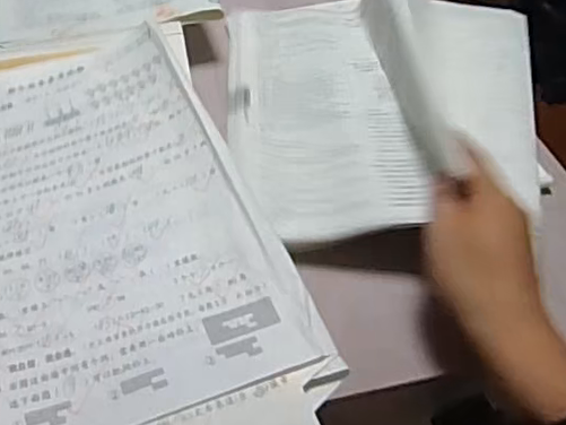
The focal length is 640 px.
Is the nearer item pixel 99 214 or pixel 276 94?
pixel 99 214

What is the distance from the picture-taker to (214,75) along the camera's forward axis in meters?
0.584

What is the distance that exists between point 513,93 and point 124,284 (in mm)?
371

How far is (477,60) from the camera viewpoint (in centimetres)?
60.4

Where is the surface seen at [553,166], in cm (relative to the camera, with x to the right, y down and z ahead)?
(20.2, -3.9, 54.4)

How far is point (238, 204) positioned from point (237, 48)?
235mm

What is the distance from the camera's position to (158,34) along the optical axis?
0.477 metres

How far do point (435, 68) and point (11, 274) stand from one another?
16.26 inches

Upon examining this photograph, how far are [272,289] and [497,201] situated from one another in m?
0.143

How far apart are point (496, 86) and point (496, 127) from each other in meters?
0.051

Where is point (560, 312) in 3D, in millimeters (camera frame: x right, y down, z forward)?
(174, 61, 474)

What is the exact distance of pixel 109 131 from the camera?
45.0 cm

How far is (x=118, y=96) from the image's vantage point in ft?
1.522

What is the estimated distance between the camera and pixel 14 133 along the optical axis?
44.5cm

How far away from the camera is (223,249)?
0.407m

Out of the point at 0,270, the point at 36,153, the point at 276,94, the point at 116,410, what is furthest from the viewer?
the point at 276,94

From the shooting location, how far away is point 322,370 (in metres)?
0.373

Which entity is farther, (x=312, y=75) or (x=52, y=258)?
(x=312, y=75)

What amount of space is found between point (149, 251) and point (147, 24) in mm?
187

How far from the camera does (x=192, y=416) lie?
34.8cm

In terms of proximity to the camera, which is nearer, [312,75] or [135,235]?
[135,235]

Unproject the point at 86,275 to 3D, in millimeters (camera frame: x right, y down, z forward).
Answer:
(-122, 39, 389)

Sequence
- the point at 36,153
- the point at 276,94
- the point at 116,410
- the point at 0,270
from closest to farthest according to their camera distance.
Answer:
the point at 116,410
the point at 0,270
the point at 36,153
the point at 276,94
